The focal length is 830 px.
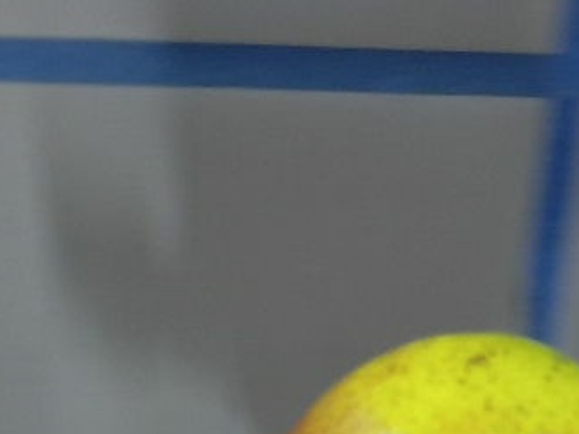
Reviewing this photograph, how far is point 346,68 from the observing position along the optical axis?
0.695 feet

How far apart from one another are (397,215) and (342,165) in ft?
0.064

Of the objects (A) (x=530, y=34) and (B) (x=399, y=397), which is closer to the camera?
(B) (x=399, y=397)

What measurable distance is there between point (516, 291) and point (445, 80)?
0.059 m

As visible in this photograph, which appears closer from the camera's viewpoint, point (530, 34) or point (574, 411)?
point (574, 411)

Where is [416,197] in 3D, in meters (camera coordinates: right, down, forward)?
(0.033, -0.005, 0.218)

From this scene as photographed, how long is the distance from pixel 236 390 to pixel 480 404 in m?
0.119

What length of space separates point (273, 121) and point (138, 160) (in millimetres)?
36

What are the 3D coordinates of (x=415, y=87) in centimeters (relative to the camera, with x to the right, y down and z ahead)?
(3.2, -3.3, 21.3)

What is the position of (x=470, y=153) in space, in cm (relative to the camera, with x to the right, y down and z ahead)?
(4.7, -1.6, 21.5)

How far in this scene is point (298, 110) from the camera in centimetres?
21.4

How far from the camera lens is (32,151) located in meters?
0.214

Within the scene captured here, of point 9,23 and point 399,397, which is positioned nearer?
point 399,397

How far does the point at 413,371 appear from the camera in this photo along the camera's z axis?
124 mm

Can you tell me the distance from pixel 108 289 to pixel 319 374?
61mm

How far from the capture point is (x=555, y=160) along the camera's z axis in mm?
215

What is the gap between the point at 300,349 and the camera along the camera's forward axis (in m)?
0.225

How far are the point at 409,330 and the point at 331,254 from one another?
3.0 cm

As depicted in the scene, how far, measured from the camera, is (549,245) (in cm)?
21.9

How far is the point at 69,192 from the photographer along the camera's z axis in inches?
8.51

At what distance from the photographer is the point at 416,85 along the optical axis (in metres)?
0.212
